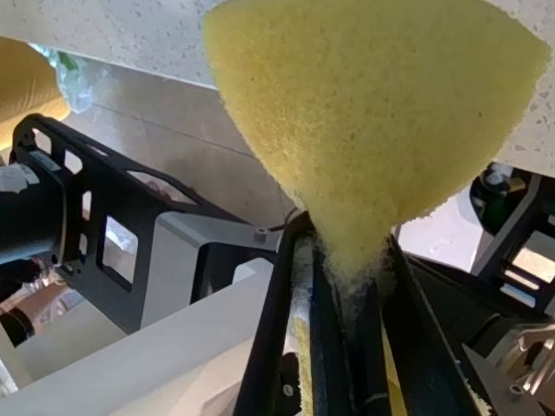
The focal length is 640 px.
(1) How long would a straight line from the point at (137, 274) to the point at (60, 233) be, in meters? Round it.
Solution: 0.09 m.
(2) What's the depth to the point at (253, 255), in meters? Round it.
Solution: 0.50 m.
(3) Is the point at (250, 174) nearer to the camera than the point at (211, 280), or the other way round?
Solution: The point at (211, 280).
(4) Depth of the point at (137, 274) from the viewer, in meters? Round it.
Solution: 0.56 m.
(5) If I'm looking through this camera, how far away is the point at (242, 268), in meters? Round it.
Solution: 0.49 m.
